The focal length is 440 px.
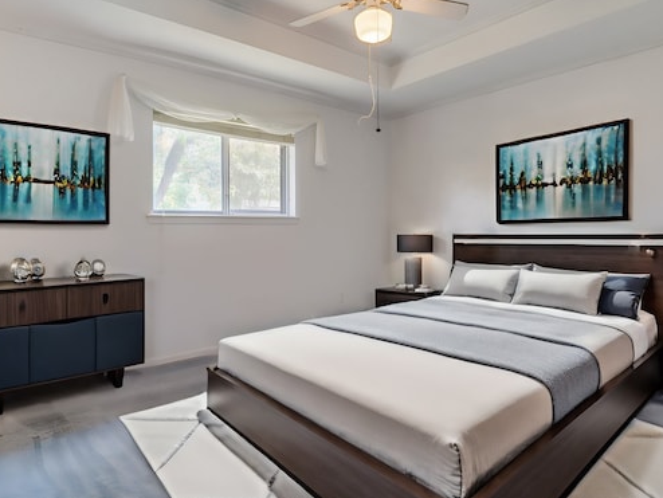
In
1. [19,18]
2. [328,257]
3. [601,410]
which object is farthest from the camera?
[328,257]

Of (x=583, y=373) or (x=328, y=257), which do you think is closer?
(x=583, y=373)

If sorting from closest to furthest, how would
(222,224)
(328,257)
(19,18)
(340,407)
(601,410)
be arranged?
(340,407) → (601,410) → (19,18) → (222,224) → (328,257)

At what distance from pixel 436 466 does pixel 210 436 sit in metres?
1.56

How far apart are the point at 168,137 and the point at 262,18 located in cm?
139

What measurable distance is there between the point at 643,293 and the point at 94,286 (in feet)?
13.7

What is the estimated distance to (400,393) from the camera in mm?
1835

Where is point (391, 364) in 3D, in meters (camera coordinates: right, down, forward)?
(0.30, 0.57, 2.19)

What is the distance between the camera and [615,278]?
3.42 meters

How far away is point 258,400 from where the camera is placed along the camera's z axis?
7.77 ft

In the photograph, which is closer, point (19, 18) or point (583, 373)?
point (583, 373)

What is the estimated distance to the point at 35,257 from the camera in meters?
3.40

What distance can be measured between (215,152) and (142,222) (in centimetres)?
100

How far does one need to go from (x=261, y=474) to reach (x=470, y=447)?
3.80 feet

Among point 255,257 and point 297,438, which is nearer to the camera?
point 297,438

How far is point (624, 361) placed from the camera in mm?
2701

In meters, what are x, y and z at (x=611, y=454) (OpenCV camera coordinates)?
(1.49, 1.09, 2.33)

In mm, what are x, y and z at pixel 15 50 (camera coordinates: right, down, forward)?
(-2326, -1469, 3271)

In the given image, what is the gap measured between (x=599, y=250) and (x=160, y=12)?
395 cm

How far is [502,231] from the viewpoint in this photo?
448 centimetres

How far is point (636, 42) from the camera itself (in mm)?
3348

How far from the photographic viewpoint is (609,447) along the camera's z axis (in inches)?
94.3

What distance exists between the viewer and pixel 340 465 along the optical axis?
6.00 ft
